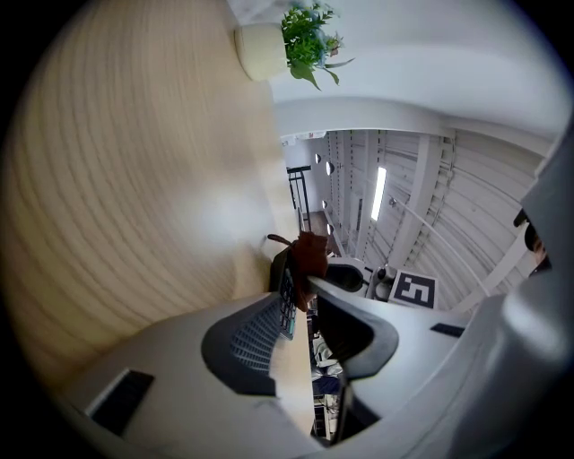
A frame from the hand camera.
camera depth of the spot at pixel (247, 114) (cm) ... 17
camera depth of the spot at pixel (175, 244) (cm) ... 5
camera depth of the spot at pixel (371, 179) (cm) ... 329
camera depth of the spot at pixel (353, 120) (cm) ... 99
